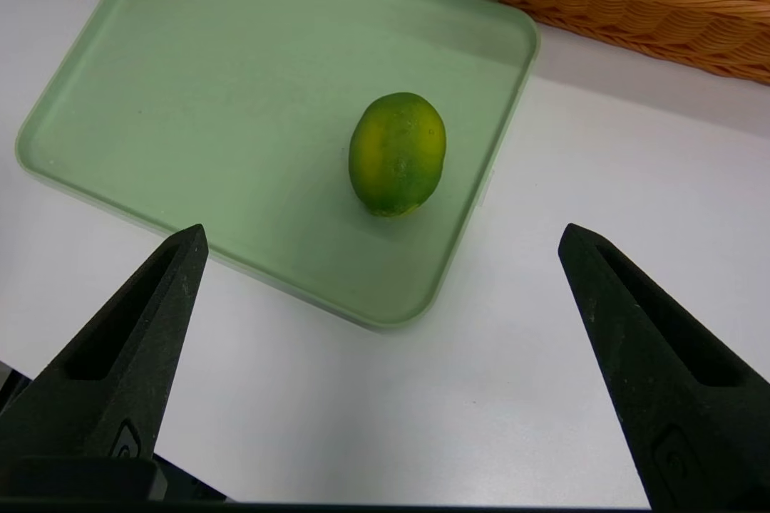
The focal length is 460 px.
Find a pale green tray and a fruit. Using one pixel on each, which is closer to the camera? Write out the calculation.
Pale green tray: at (209, 93), depth ≈ 39.1 cm
Fruit: at (396, 155), depth ≈ 28.4 cm
Depths: 28.4 < 39.1
Answer: fruit
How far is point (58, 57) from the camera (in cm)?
43.0
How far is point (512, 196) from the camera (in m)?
0.33
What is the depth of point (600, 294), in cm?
10.1
